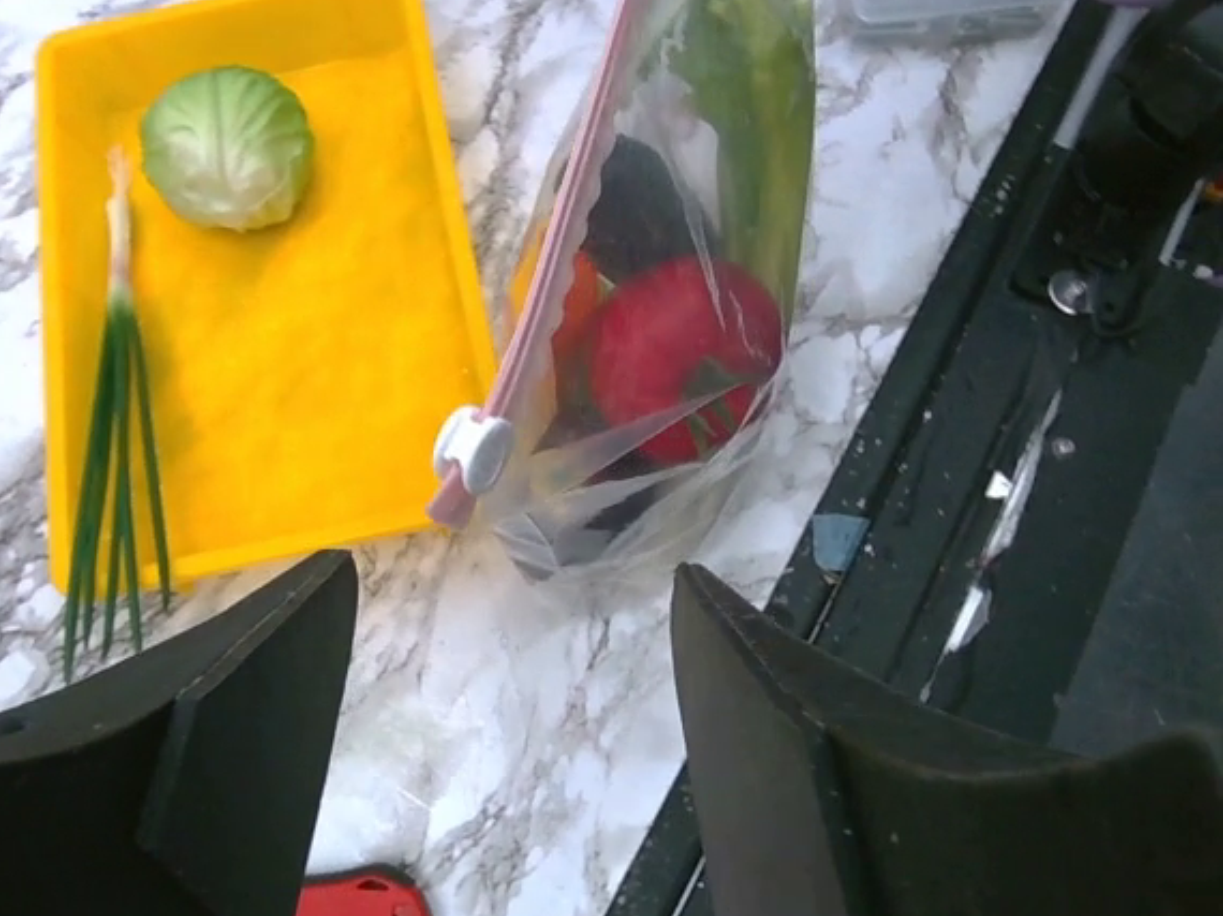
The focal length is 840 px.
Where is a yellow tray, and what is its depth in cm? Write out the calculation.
Location: (314, 344)
Endpoints: (42, 318), (467, 231)
Size in pixels = sqrt((467 - 42)^2 + (318 - 231)^2) = 434 px
Physical size ≈ 24.5 cm
Depth = focal length * physical size / size in pixels = 840 * 24.5 / 434 = 47.4 cm
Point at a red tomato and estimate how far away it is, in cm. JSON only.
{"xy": [661, 307], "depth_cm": 30.9}
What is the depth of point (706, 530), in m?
0.466
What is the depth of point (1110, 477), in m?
0.464
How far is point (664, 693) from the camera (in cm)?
45.0
